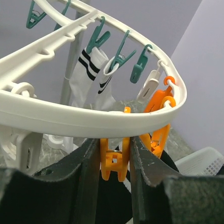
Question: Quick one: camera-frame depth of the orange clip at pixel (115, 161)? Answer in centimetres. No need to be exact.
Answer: 14

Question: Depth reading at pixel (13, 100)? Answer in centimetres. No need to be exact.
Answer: 8

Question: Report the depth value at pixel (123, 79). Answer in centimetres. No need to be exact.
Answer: 86

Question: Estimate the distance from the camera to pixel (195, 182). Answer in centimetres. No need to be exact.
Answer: 3

